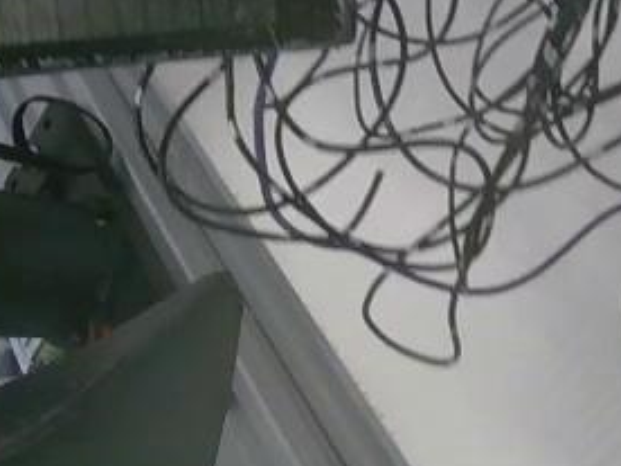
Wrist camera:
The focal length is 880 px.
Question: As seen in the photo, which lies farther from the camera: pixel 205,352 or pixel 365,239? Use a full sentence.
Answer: Between pixel 205,352 and pixel 365,239, the one lying at greater depth is pixel 365,239.

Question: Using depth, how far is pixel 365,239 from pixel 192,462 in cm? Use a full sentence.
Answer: A string stretched from pixel 365,239 to pixel 192,462 would measure 18.7 centimetres.

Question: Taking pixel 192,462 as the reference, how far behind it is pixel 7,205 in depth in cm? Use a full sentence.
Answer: In this image, pixel 7,205 is behind pixel 192,462 by roughly 24.3 centimetres.

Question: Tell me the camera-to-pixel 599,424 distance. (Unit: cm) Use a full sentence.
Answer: From the lens, pixel 599,424 is about 23.7 centimetres away.

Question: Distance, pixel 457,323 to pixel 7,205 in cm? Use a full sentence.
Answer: In the real scene, pixel 457,323 and pixel 7,205 are separated by 19.5 centimetres, point to point.

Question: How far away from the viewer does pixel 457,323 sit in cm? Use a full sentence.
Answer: The range from the camera to pixel 457,323 is 27.6 centimetres.

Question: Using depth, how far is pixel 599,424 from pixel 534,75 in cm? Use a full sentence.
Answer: The direct distance between pixel 599,424 and pixel 534,75 works out to 10.7 centimetres.

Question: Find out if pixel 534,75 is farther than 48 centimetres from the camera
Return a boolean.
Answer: False

